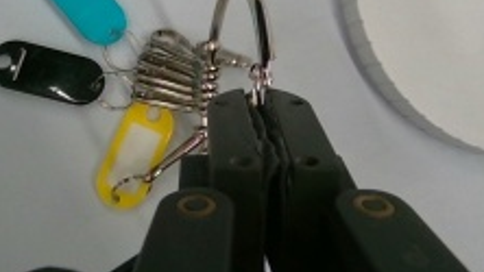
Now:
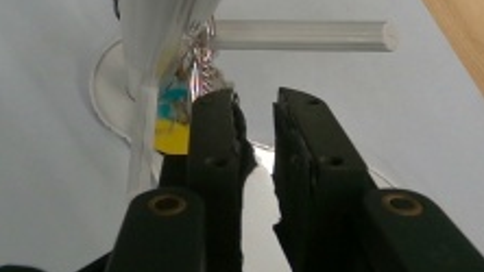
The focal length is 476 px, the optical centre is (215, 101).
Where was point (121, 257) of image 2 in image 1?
on the gripper
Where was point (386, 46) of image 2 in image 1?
moved
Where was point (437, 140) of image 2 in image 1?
out of view
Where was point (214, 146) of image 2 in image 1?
on the gripper
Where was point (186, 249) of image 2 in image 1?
on the gripper
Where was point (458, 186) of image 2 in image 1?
out of view
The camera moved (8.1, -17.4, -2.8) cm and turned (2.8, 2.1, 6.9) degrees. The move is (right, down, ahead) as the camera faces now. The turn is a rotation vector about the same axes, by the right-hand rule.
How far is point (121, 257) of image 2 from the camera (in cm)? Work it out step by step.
Same point in image 1: it moves with the camera, so can't triangulate
Depth ≈ 6.0 cm
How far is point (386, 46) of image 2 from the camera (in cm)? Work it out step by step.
Same point in image 1: it moved, so can't triangulate
Depth ≈ 10.7 cm
